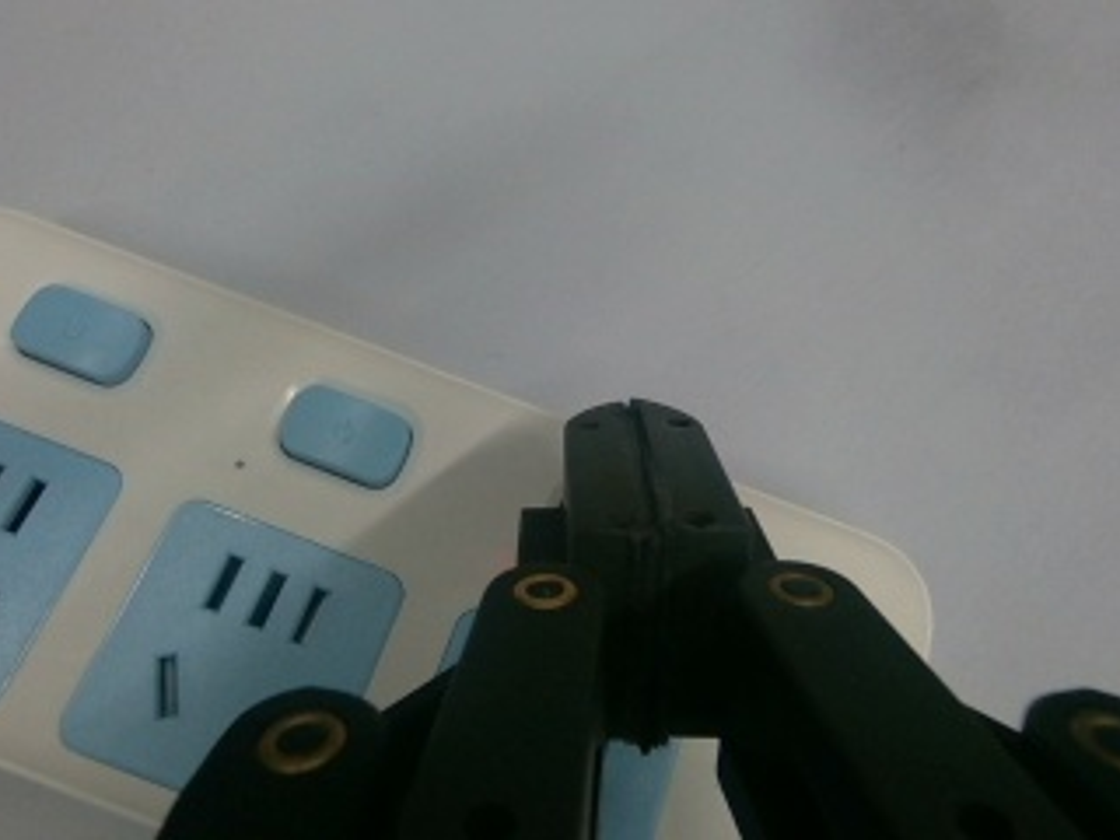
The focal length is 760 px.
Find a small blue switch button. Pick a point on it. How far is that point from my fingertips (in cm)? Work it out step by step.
Where the fingertips would meet: at (625, 463), depth ≈ 11.2 cm
Small blue switch button: at (344, 435), depth ≈ 11.0 cm
Ahead = object depth - fingertip depth = 11.0 - 11.2 = -0.2 cm
Right of the fingertips ≈ -4.1 cm
Down from the fingertips ≈ -0.4 cm
Total distance = √(ahead² + right² + down²) = √((-0.2)² + (-4.1)² + (-0.4)²) = 4.1 cm
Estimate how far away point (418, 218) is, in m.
0.158
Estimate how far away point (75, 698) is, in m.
0.096
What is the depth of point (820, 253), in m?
0.166
